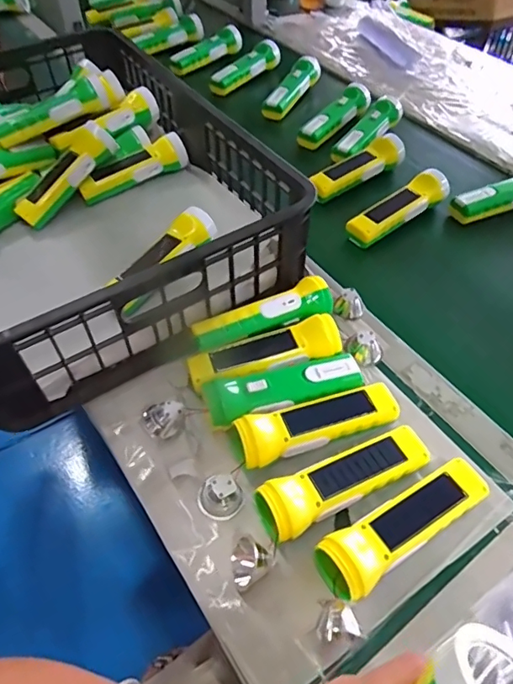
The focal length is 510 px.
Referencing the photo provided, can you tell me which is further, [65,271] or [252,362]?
[65,271]

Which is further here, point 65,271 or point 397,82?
point 397,82

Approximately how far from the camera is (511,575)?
437 millimetres

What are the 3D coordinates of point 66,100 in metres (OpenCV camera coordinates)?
(-0.292, -0.371, 0.787)

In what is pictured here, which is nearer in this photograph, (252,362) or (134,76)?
(252,362)

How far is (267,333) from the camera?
57.2cm

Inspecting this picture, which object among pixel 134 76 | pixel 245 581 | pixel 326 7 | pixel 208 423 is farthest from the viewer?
pixel 326 7

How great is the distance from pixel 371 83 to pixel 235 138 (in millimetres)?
655

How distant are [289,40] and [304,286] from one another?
0.977 metres

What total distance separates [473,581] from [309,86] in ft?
3.144

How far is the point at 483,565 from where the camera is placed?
0.445 metres

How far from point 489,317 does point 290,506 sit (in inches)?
20.36

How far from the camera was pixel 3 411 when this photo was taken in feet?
1.626

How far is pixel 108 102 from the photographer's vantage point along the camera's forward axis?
0.804 metres

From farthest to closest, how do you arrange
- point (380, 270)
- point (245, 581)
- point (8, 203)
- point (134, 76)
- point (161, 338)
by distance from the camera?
1. point (134, 76)
2. point (380, 270)
3. point (8, 203)
4. point (161, 338)
5. point (245, 581)

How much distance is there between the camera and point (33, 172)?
2.455 feet

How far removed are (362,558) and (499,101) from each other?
100.5cm

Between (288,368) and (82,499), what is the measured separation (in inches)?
38.50

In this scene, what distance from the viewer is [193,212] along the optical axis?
2.221 ft

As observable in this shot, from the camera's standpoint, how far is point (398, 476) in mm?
471

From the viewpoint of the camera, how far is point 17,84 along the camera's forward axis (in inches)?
34.00

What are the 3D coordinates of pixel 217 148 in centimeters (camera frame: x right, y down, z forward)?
(-5.5, -27.5, 72.7)

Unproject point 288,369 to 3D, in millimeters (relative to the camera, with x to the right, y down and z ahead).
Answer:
(34, 28, 533)
